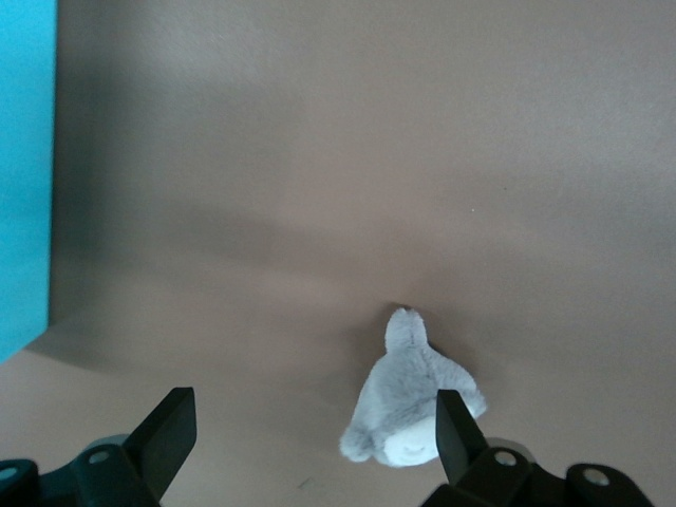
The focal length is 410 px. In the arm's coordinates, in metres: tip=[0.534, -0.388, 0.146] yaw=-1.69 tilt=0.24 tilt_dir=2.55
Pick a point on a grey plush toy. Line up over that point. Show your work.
Grey plush toy: at (391, 428)
Where the gripper would land: (349, 280)
Gap right in the picture ≈ 0.033 m
Gap up in the picture ≈ -0.080 m
Picture right, in the arm's axes = (cos(yaw), sin(yaw)) = (cos(-1.69), sin(-1.69)) = (-0.119, -0.993)
Picture up, in the arm's axes = (-sin(yaw), cos(yaw)) = (0.993, -0.119)
Move = gap right × picture right + gap up × picture up = 0.033 × (-0.119, -0.993) + (-0.080) × (0.993, -0.119) = (-0.083, -0.023) m
Target = tip + move = (0.534, -0.388) + (-0.083, -0.023) = (0.451, -0.411) m
Distance to move = √((-0.083)² + (-0.023)²) = 0.086 m
Lined up before moving (within 0.02 m)? 0.086 ≥ 0.02, so no
